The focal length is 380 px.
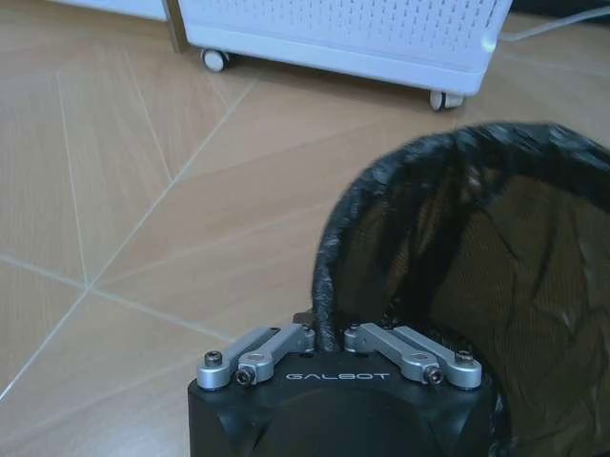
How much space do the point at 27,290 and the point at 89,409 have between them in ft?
0.628

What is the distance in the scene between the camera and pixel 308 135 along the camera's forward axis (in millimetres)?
668

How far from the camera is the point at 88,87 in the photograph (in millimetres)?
755

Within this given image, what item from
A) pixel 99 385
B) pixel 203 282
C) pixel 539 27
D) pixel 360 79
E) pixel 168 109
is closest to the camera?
pixel 99 385

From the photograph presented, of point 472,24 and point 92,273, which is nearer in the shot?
point 92,273

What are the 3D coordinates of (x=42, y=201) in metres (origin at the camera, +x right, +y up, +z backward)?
(-0.405, 0.049, -0.572)

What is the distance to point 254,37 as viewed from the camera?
2.293ft

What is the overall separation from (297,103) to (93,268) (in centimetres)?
46.2

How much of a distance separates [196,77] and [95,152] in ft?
0.885

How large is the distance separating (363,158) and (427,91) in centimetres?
24.6

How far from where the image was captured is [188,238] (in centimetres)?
53.3

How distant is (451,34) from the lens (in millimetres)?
577

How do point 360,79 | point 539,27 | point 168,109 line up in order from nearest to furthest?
point 168,109 < point 360,79 < point 539,27

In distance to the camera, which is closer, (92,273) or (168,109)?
(92,273)

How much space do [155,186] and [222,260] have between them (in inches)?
7.30

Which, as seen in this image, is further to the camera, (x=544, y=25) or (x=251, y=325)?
(x=544, y=25)

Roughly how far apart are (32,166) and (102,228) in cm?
20.5

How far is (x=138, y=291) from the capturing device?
482 mm

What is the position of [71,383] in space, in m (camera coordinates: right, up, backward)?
(-0.260, -0.167, -0.413)

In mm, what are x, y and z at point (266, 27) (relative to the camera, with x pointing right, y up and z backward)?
(-71, 373, -674)

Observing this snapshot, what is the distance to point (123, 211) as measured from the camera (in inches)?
22.08

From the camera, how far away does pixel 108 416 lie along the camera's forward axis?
39.3cm

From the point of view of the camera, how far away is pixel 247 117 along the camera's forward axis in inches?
27.54
